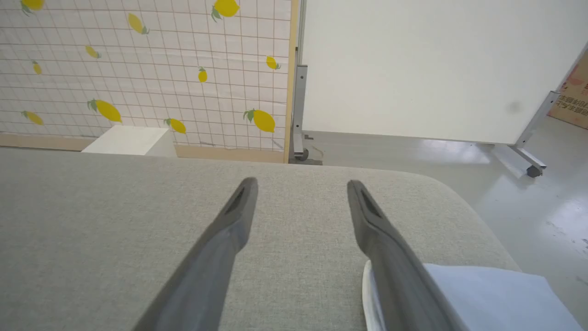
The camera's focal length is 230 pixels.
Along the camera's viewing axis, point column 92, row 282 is 20.9 cm out.
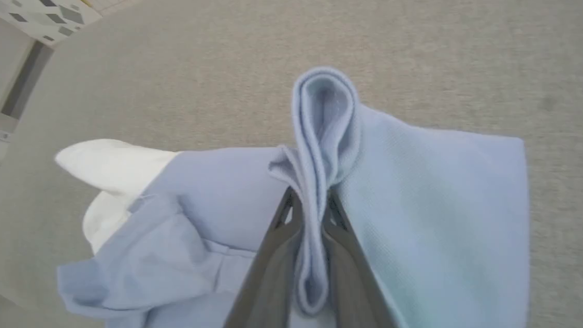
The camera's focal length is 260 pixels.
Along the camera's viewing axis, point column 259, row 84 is 23.2 cm out.
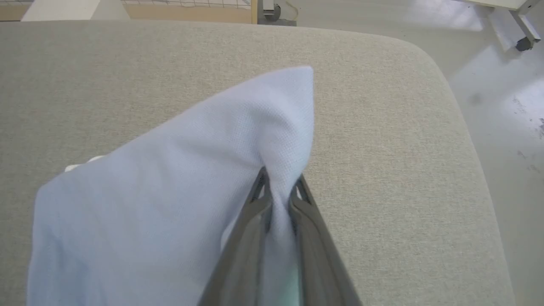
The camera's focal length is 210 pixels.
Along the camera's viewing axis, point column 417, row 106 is 27.3 cm out.
